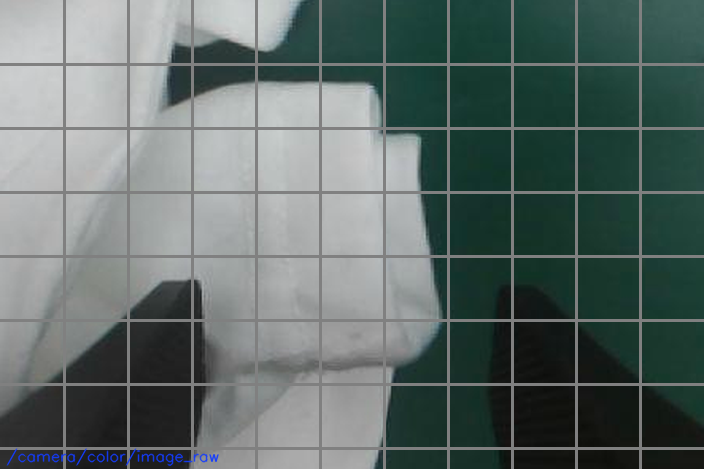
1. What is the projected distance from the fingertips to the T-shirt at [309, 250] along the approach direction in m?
0.013 metres.
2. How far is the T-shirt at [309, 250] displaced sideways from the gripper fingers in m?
Left by 0.006 metres.
